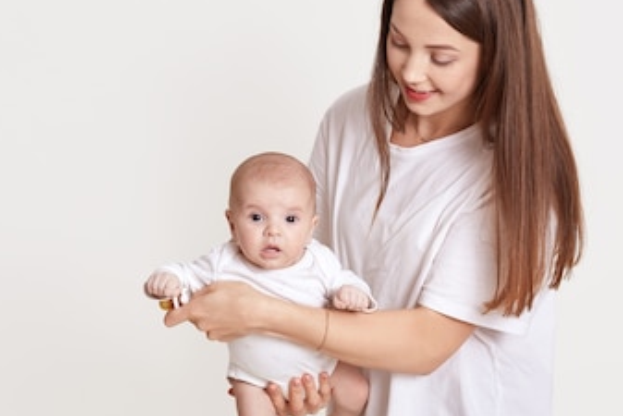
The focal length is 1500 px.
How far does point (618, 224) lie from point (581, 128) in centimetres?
28

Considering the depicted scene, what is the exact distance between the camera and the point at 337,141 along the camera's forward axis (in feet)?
9.12

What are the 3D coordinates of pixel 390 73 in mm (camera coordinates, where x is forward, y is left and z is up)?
(2599, -137, 232)

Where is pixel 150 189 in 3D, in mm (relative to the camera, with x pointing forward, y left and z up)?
(3779, 402, 46)

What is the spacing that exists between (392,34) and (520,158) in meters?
0.29

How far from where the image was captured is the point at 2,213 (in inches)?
151

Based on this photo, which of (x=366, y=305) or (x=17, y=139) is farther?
(x=17, y=139)

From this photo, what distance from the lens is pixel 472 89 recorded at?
2478 mm

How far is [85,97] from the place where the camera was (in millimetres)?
3780

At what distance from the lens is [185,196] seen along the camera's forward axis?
3.76 m

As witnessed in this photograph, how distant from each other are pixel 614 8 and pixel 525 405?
1.59 m

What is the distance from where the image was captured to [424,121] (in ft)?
8.60

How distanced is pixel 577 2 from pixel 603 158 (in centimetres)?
41

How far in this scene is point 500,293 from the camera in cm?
244

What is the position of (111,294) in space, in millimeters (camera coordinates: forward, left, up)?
(3830, 507, -221)

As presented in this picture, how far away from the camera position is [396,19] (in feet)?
7.95

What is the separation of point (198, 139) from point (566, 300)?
1.11 metres

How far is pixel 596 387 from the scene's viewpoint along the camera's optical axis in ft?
13.4

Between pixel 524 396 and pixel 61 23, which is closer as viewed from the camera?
pixel 524 396

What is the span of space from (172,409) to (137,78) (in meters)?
0.86

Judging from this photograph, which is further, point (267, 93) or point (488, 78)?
point (267, 93)
